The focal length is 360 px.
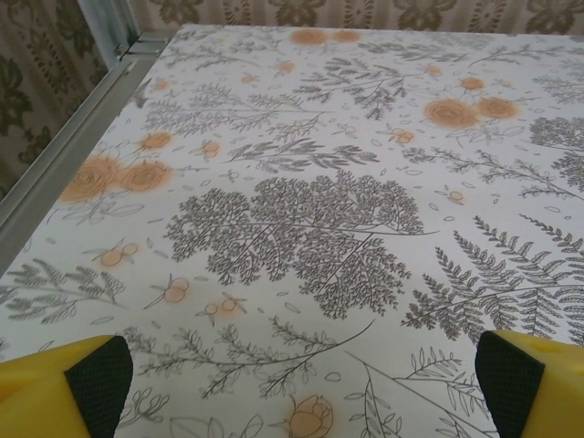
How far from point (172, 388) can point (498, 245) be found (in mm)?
191

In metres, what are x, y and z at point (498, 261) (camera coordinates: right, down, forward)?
(0.115, 0.024, 0.200)

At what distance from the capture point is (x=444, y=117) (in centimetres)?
28.6

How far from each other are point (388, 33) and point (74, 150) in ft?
1.089

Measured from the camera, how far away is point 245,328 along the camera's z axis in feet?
0.583

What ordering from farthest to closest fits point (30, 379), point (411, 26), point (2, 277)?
point (411, 26) → point (2, 277) → point (30, 379)

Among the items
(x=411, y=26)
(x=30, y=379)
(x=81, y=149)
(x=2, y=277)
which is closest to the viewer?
(x=30, y=379)

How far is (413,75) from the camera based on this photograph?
328 millimetres

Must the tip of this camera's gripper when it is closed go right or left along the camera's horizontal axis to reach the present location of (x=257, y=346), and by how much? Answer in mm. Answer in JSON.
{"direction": "left", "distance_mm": 20}

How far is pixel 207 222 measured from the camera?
222mm

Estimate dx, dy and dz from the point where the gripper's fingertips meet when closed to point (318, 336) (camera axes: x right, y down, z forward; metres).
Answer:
(0.010, 0.023, 0.081)

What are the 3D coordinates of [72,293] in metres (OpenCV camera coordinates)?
(-0.121, 0.040, 0.192)

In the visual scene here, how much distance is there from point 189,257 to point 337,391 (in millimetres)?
108

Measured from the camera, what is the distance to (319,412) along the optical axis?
153 mm

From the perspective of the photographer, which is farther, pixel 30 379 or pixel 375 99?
pixel 375 99

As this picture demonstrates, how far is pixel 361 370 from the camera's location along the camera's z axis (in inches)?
6.46

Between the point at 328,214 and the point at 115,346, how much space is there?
0.155 meters

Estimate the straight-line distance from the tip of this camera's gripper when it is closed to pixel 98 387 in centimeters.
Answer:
4.9

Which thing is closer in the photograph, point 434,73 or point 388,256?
point 388,256

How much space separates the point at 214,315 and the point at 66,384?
0.114 meters

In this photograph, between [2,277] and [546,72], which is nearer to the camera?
[2,277]

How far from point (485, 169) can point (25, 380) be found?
26.6cm

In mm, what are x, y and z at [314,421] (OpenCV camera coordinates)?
(8, 86, 151)

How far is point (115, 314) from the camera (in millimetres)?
184

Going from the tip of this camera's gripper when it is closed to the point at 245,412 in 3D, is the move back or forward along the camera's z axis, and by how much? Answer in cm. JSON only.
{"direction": "forward", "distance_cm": 6.0}

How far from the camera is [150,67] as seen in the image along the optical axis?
0.372 m

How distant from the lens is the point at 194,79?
0.330 m
